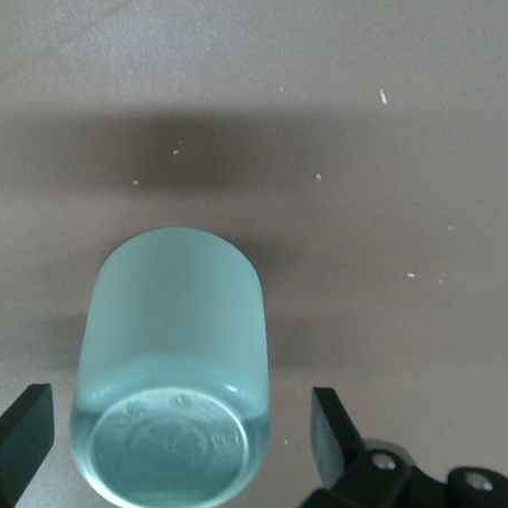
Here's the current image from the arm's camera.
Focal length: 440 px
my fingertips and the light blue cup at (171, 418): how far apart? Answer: 0.053 metres
